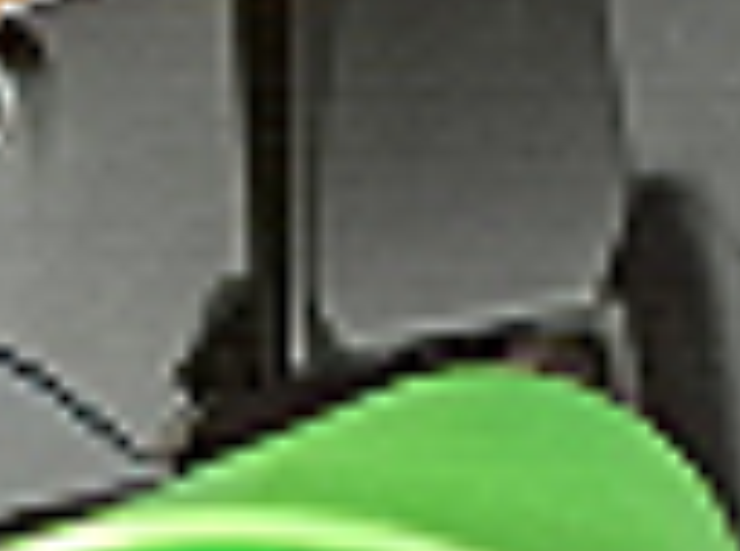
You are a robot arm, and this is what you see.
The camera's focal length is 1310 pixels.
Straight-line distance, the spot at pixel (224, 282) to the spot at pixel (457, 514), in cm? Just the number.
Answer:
50.4
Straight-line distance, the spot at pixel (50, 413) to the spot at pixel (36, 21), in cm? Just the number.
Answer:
20.4
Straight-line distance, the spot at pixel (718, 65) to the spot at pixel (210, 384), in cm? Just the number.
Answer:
27.3
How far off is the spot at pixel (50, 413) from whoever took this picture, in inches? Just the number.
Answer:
26.7
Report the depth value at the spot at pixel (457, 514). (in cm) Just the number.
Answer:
12.0
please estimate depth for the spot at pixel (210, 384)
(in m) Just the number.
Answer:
0.613
